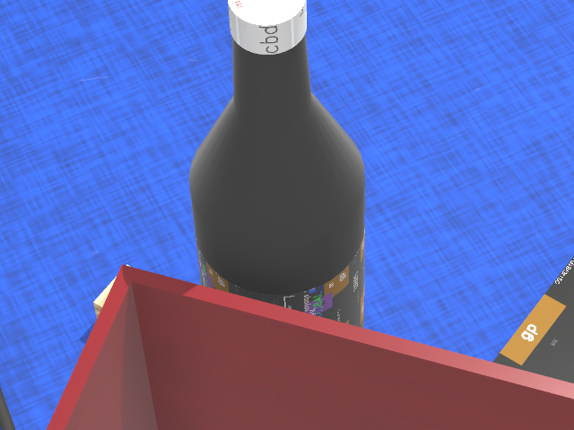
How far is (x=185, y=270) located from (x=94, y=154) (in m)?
0.096

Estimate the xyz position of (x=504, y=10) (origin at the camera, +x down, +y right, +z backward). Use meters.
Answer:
(-0.122, 0.129, -1.098)

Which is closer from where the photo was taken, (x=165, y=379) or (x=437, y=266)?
(x=165, y=379)

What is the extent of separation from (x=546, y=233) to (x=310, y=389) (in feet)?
0.786

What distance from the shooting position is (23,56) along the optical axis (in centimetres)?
108.8

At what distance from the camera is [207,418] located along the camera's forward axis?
869mm

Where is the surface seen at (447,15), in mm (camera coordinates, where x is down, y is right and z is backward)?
(-118, 95, -1097)

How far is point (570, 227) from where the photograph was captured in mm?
1006

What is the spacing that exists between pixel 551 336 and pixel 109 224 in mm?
249

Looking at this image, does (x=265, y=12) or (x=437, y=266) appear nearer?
(x=265, y=12)

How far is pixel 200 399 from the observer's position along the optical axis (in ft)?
2.808

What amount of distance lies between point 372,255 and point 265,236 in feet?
0.756

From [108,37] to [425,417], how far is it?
0.389 metres

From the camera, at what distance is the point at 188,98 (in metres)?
1.066

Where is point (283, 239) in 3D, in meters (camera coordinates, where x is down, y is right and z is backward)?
(0.010, -0.001, -0.775)

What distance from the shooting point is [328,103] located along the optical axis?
1.061 meters

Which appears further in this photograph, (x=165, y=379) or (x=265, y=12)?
(x=165, y=379)

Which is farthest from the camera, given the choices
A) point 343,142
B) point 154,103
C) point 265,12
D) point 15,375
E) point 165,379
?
point 154,103

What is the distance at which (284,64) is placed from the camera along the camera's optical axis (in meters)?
0.719

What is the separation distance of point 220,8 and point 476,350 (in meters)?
0.278

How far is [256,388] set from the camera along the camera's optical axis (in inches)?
32.64

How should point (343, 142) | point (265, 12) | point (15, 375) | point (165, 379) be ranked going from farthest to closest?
point (15, 375), point (165, 379), point (343, 142), point (265, 12)

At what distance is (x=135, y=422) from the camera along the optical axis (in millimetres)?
853
